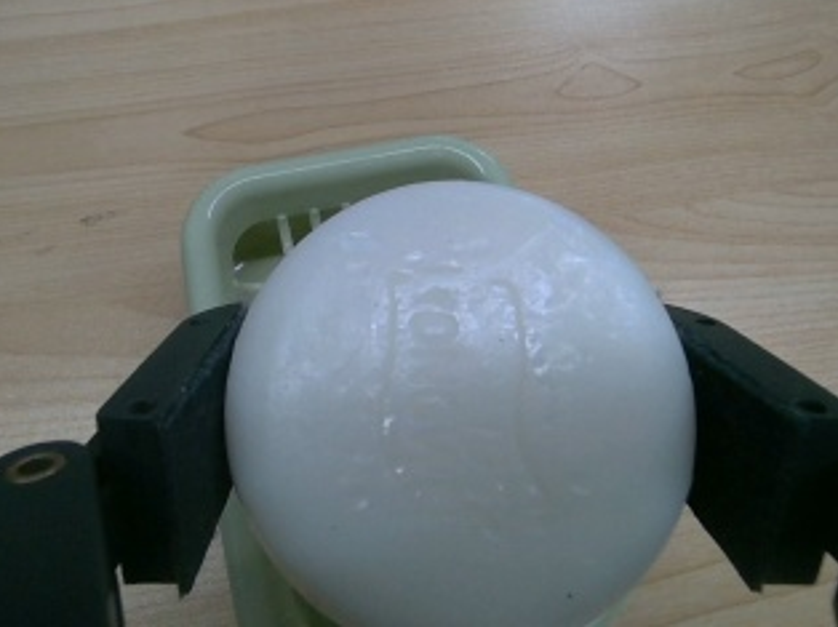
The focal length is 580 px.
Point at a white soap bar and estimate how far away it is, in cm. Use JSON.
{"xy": [463, 428], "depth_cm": 6.9}
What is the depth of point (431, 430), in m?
0.069
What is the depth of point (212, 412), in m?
0.078
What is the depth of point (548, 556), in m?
0.068
